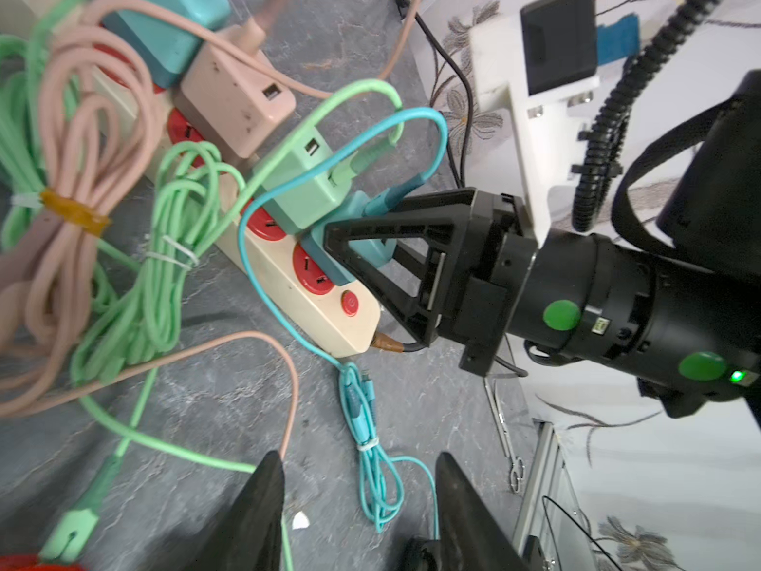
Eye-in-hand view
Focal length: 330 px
Would cropping away the right half of this picture keep the teal charger at (166, 47) in view? Answer: yes
If the image were flipped top to bottom before planning, on which side, left or right, would the teal charger at (166, 47) appear? Answer: left
If the camera may only move in a straight line, which of the teal charger at (166, 47) or the cream power strip at (335, 314) is the longer trip to bump? Answer: the cream power strip
